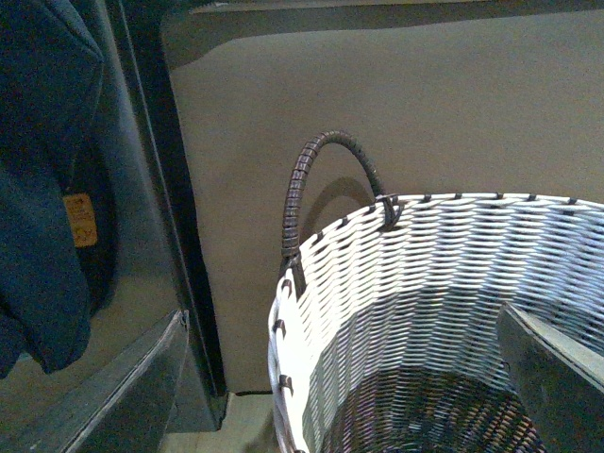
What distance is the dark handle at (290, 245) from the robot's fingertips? about 167 millimetres
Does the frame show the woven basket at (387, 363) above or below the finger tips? below
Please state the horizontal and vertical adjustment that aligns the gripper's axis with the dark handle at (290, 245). 17 millimetres left and 73 millimetres down
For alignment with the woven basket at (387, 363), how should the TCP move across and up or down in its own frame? 103 millimetres right and 328 millimetres down
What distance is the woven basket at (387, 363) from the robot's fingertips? about 434 millimetres
